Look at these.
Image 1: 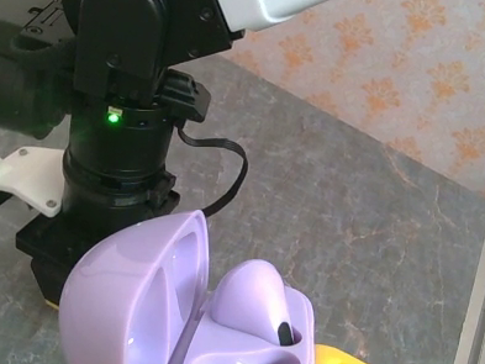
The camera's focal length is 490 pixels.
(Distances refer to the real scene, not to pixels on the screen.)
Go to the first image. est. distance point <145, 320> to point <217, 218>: 41.2 centimetres
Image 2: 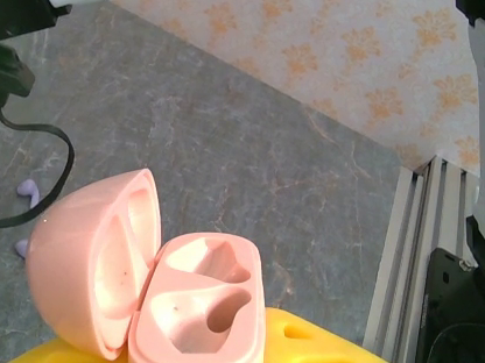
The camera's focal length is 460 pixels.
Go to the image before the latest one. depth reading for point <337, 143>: 64.3 centimetres
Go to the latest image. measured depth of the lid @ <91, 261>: 5.9 centimetres
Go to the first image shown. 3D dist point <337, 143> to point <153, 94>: 44.2 centimetres
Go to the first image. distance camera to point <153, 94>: 23.3 centimetres
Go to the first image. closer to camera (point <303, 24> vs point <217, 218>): point <217, 218>
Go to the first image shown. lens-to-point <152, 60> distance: 20.4 centimetres
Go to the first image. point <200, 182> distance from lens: 51.5 centimetres
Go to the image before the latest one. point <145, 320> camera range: 6.9 centimetres
